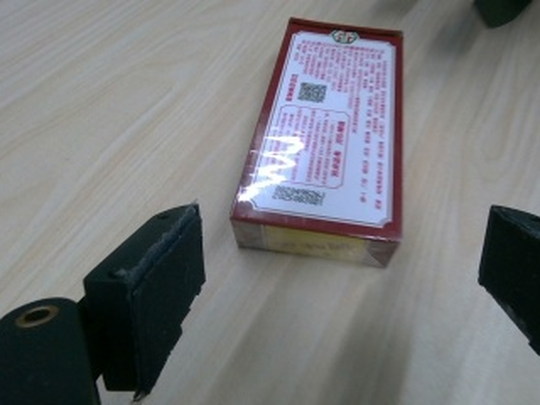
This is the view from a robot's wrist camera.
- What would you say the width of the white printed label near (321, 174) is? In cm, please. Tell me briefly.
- The real width of the white printed label near (321, 174) is roughly 5.0 centimeters.
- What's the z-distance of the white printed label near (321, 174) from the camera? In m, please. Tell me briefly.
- From the viewpoint of this photo, the white printed label near (321, 174) is 0.135 meters away.
